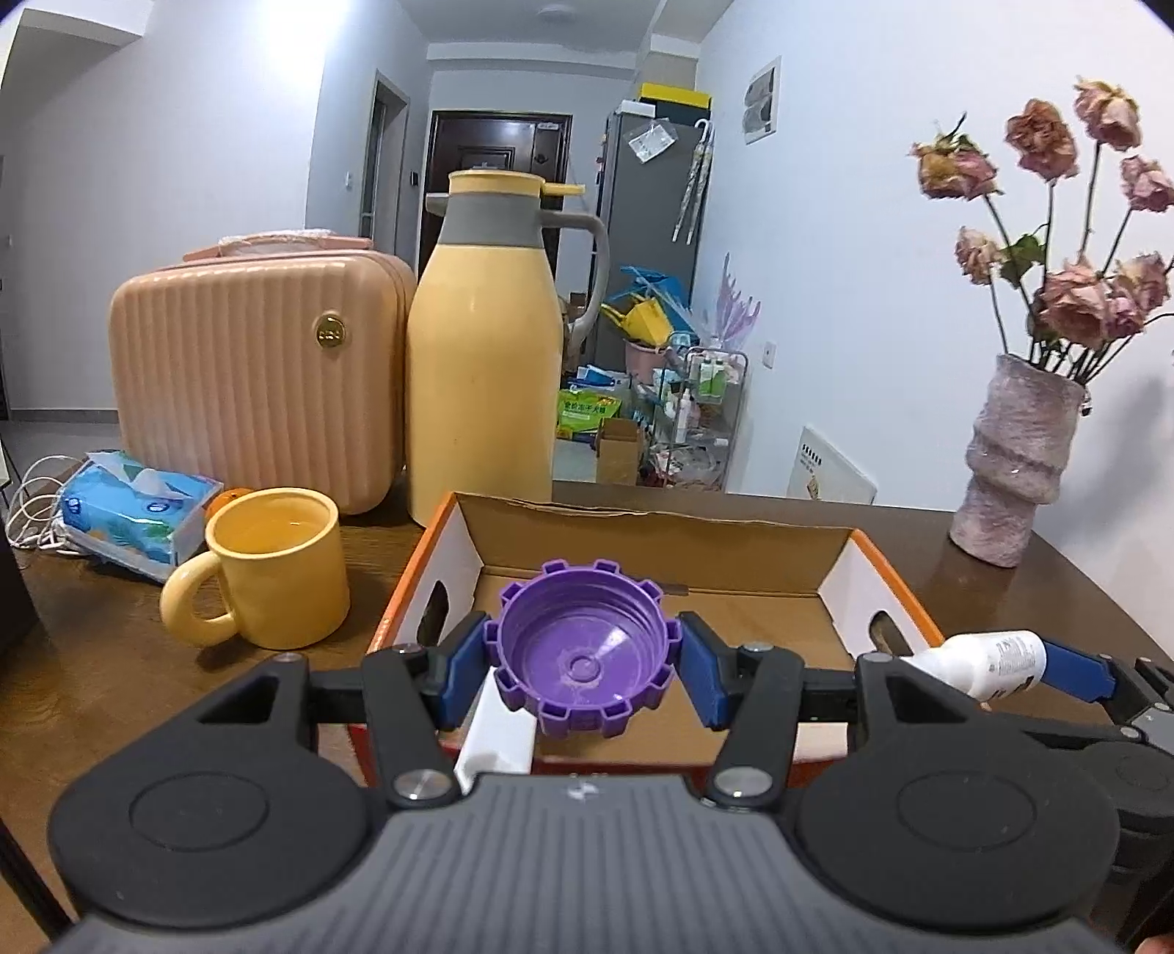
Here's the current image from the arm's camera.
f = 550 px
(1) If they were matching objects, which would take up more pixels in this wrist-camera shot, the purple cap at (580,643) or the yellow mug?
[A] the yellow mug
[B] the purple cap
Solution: B
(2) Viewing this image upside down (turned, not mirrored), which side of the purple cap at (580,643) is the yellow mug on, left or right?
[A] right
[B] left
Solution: A
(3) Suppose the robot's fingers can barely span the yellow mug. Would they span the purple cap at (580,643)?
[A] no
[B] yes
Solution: B
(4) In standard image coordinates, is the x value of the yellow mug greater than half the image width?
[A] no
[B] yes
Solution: A
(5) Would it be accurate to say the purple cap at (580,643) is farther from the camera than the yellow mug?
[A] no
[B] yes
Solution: A
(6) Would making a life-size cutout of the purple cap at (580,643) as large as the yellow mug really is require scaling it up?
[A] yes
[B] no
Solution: A
